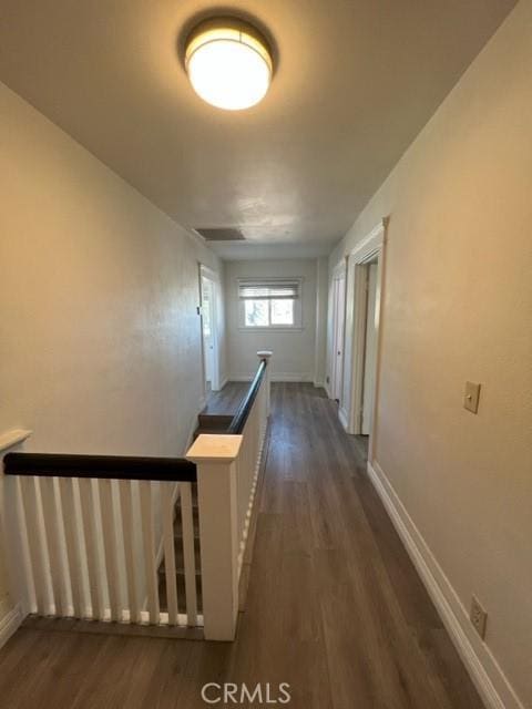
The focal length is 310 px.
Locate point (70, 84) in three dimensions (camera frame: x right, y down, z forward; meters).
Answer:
(-0.85, -1.18, 1.35)

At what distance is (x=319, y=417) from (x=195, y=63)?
12.6 ft

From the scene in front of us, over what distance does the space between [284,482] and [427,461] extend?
133cm

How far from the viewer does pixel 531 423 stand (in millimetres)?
950

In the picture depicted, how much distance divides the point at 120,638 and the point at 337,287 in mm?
4468

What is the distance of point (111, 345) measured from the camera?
2.15 meters

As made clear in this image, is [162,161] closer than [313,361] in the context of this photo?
Yes

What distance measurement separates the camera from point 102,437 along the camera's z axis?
6.69 feet

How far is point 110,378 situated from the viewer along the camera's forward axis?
2.14 m

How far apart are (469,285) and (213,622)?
69.5 inches

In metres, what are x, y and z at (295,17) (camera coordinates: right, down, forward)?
(0.10, -1.14, 1.05)

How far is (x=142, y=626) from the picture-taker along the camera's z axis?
1.38 meters

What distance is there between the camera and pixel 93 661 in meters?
1.23

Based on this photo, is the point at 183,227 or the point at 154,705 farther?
the point at 183,227

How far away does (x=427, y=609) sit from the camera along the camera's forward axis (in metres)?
1.48

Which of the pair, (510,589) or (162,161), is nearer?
(510,589)

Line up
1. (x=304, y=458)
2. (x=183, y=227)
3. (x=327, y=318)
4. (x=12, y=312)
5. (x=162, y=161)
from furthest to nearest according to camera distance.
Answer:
1. (x=327, y=318)
2. (x=183, y=227)
3. (x=304, y=458)
4. (x=162, y=161)
5. (x=12, y=312)

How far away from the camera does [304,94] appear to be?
55.9 inches

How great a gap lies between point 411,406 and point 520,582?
96 centimetres

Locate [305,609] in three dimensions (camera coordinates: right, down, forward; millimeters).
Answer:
(189, 1226, 1487)

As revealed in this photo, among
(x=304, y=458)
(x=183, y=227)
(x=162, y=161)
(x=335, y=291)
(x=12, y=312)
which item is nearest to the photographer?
(x=12, y=312)

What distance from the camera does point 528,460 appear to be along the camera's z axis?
96 cm

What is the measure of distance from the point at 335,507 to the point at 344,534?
28 centimetres
